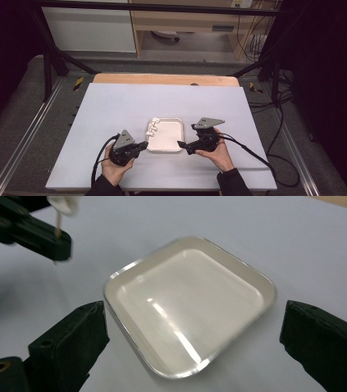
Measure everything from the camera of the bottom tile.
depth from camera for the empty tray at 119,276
Maybe 0.234 m.
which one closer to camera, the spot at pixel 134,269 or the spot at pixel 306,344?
That's the spot at pixel 306,344.
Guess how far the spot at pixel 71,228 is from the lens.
Around 0.352 m.
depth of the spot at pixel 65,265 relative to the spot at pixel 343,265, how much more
Close to 0.066 m.
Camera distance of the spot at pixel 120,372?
The depth is 0.173 m.
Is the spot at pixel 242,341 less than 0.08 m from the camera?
No
